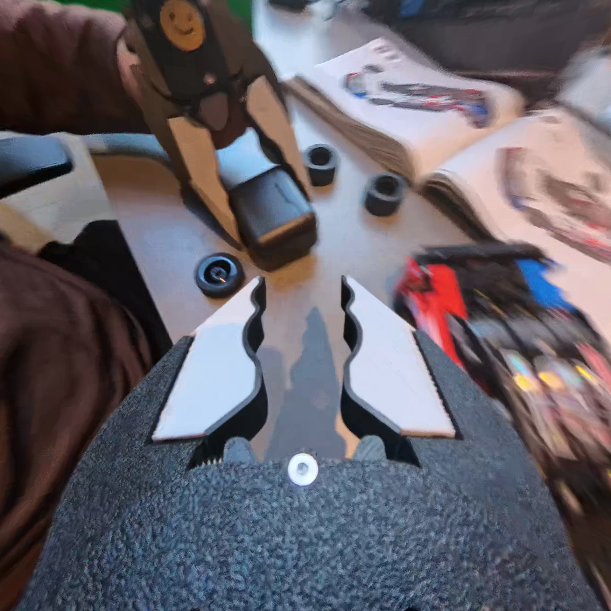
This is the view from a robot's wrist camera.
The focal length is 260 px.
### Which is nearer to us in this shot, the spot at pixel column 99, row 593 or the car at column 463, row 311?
The spot at pixel column 99, row 593, by the look of it.

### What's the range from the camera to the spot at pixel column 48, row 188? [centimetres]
About 120.1 cm from the camera.

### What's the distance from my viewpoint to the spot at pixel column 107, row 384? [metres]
Somewhere near 0.241 m.

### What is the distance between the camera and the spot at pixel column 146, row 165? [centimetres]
Estimated at 30.1 cm.

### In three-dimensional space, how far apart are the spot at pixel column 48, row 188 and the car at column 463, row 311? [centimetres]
Close to 175.3 cm.

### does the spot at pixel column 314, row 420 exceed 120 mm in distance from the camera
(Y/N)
Y.

